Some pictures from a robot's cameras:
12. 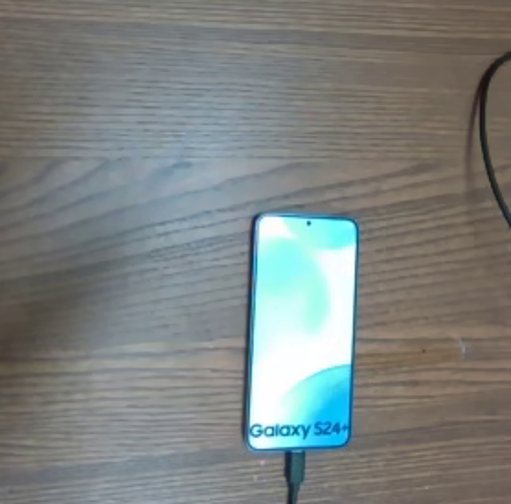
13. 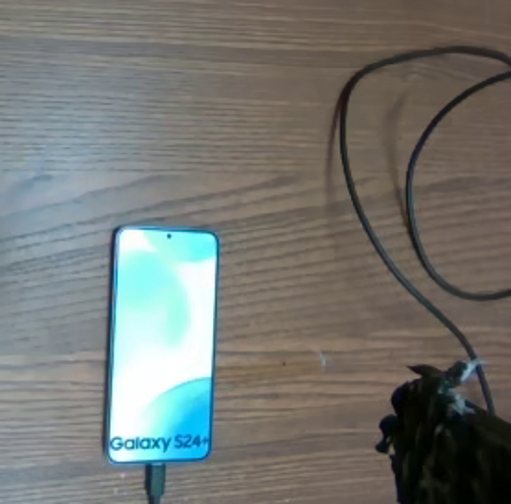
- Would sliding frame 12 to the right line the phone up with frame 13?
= no
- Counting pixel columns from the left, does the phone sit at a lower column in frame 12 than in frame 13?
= no
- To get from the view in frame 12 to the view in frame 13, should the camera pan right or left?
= right
